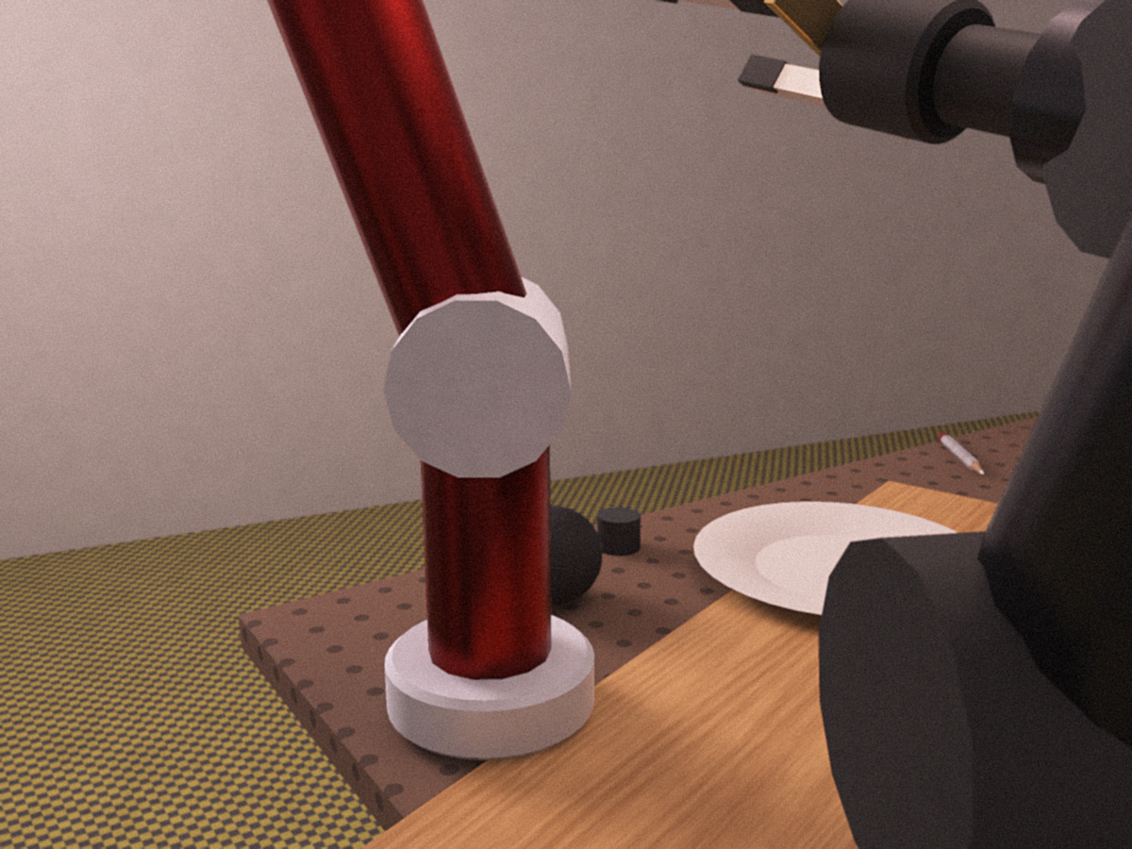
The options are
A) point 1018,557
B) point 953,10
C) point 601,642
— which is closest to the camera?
point 1018,557

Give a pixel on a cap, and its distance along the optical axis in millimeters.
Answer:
(619, 531), 834 millimeters

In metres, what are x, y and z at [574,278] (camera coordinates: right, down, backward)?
(0.027, -0.444, -3.410)

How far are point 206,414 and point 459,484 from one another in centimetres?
269.2

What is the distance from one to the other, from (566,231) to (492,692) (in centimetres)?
287.3

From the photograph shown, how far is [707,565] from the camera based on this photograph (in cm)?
78.2

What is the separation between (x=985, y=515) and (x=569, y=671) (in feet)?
1.527

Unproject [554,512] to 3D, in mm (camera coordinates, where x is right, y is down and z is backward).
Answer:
(-8, 59, -743)

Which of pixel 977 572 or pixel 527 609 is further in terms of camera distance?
pixel 527 609

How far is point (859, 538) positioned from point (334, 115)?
0.528 m

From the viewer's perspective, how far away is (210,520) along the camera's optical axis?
3.165m

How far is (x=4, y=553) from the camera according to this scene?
9.748 ft

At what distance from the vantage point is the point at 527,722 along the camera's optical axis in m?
0.574

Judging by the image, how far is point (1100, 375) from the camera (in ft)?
0.694

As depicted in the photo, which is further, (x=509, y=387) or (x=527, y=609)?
(x=527, y=609)

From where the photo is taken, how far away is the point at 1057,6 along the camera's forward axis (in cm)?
385.1

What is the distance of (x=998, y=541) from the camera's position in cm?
25.4

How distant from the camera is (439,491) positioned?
0.567m
